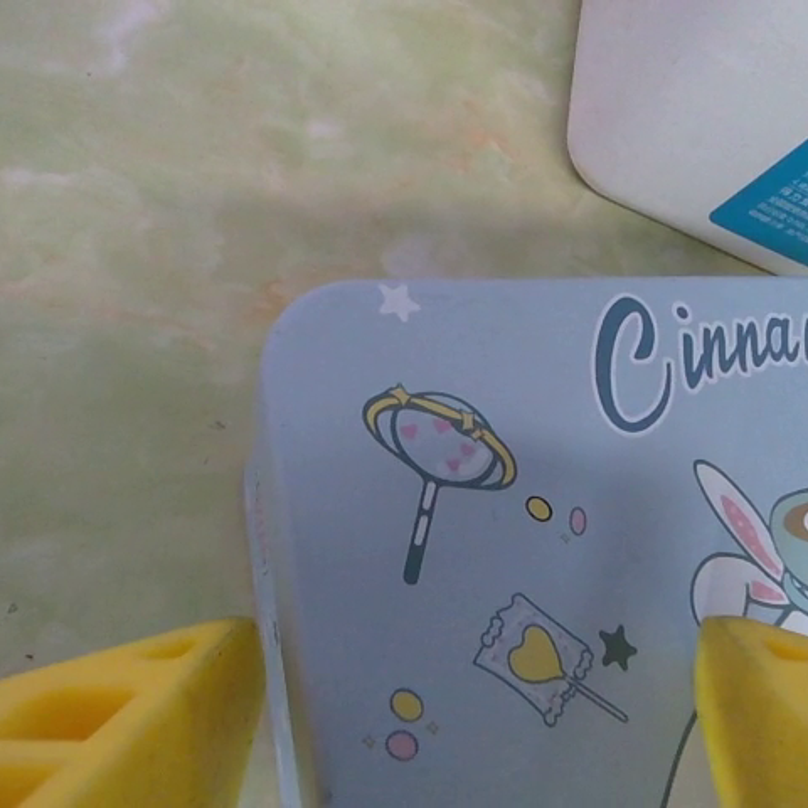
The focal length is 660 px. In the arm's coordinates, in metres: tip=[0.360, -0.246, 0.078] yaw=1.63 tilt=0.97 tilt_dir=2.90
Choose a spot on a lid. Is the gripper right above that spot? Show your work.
Lid: at (637, 558)
Where the gripper would land: (475, 610)
Error right in the picture ≈ 0.023 m
Error up in the picture ≈ 0.009 m
Picture right, in the arm's axes = (cos(yaw), sin(yaw)) = (cos(1.63), sin(1.63)) = (-0.059, 0.998)
Picture up, in the arm's axes = (-sin(yaw), cos(yaw)) = (-0.998, -0.059)
Move = error right · picture right + error up · picture up = 0.023 · (-0.059, 0.998) + 0.009 · (-0.998, -0.059) = (-0.010, 0.022) m
Goal = tip + move = (0.360, -0.246) + (-0.010, 0.022) = (0.350, -0.224) m
Distance to move = √((-0.010)² + 0.022²) = 0.024 m
Lined up (within 0.02 m)? 0.024 ≥ 0.02, so no
